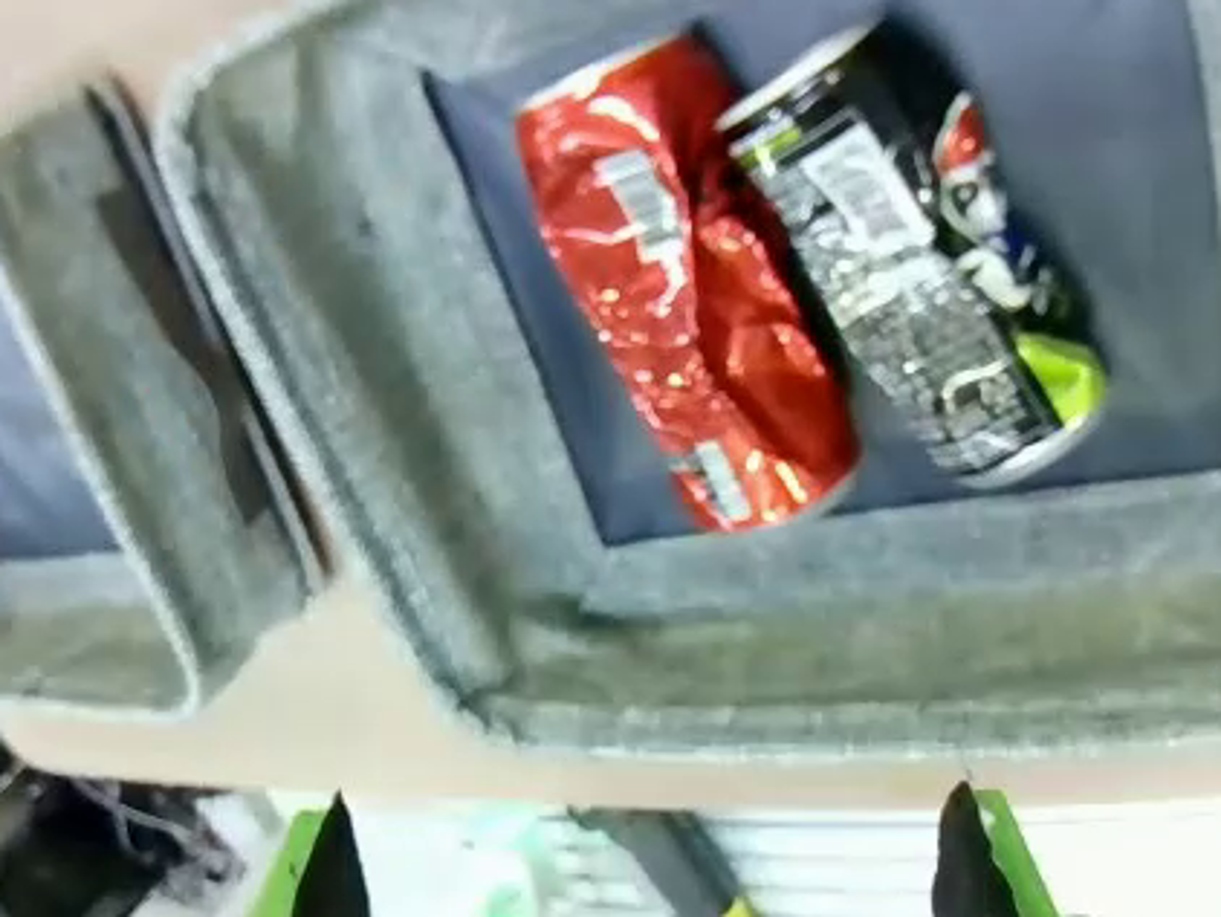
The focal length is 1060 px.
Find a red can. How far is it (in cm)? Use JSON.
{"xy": [666, 250], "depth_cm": 24.6}
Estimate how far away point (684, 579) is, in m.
0.33
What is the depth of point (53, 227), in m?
0.32
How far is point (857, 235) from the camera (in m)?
0.24
